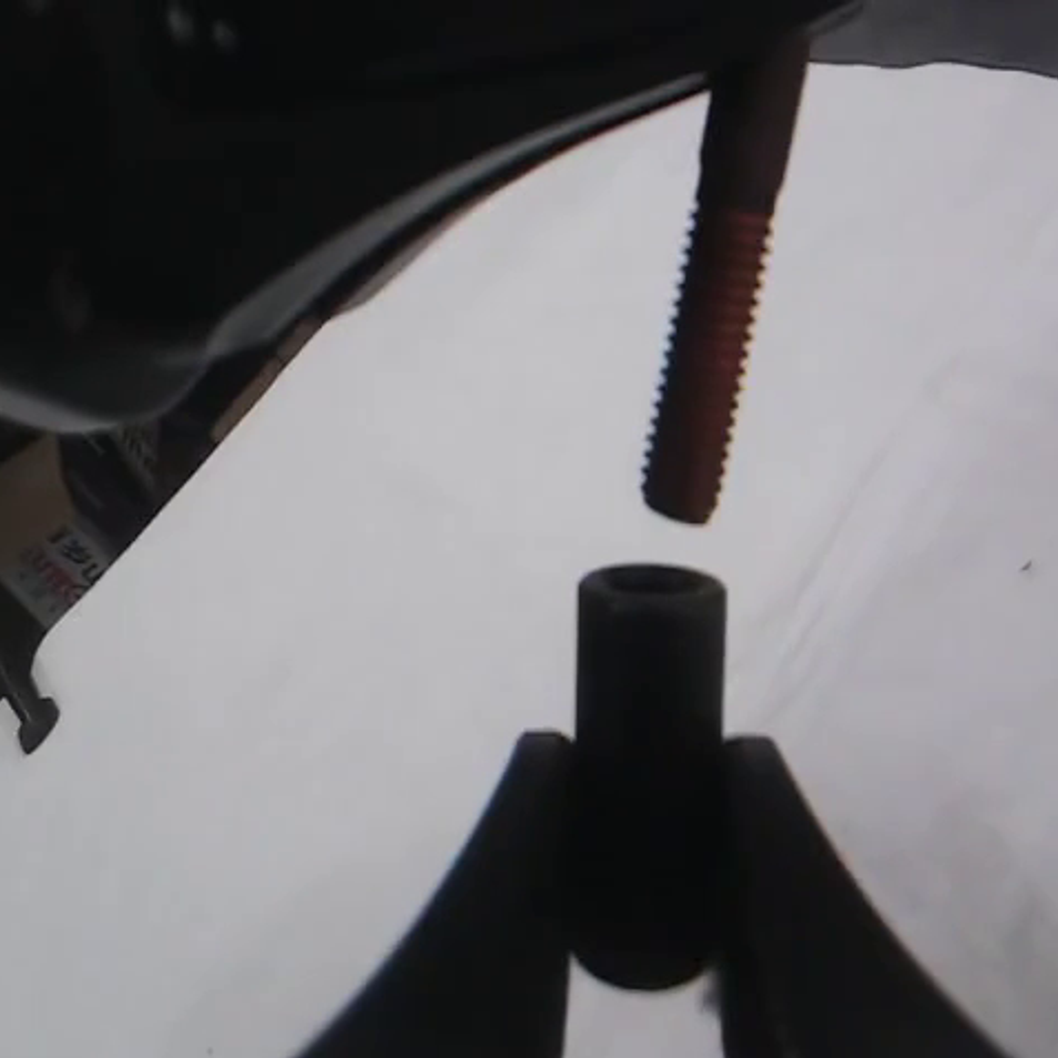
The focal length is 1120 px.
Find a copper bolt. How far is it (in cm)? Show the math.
Position in the image: (755, 94)
Opposite edges: (670, 516), (762, 55)
Size in pixels = sqrt((762 - 670)**2 + (516 - 55)**2) = 470 px
Real size ~ 5.0 cm
Depth = focal length * real size / size in pixels = 1120 * 5.0 / 470 = 11.9 cm
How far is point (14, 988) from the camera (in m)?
0.409
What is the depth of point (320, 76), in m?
0.089
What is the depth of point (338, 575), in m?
0.483
